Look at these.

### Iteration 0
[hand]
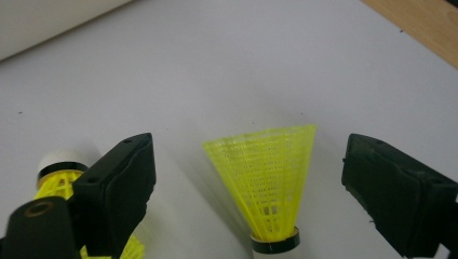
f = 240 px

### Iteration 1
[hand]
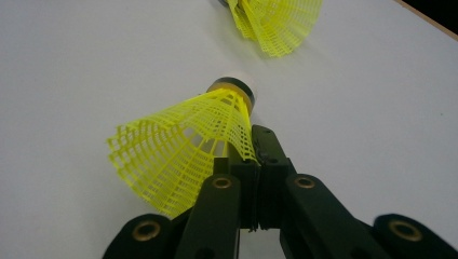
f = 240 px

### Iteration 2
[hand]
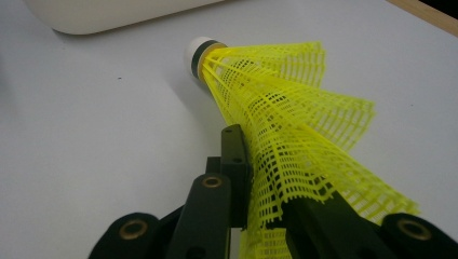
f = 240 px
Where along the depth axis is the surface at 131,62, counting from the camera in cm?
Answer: 16.9 centimeters.
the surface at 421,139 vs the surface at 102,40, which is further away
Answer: The surface at 102,40.
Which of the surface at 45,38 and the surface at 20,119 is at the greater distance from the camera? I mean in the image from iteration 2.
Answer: The surface at 45,38.
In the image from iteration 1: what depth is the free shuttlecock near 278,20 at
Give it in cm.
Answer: 21.2 centimeters.
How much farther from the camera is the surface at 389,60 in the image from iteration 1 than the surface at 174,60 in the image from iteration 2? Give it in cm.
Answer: 6.5 centimeters.
